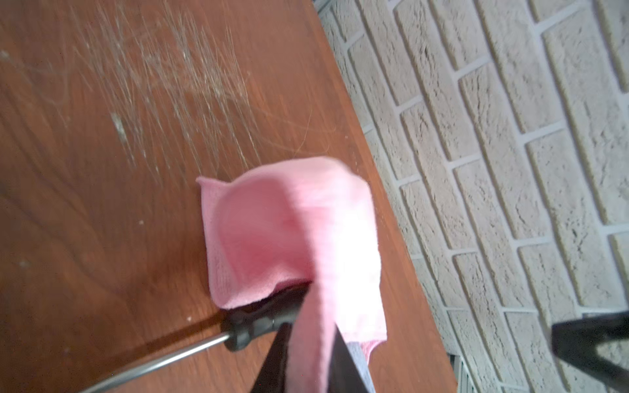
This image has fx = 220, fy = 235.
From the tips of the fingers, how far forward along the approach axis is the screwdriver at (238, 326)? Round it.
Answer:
Approx. 1in.
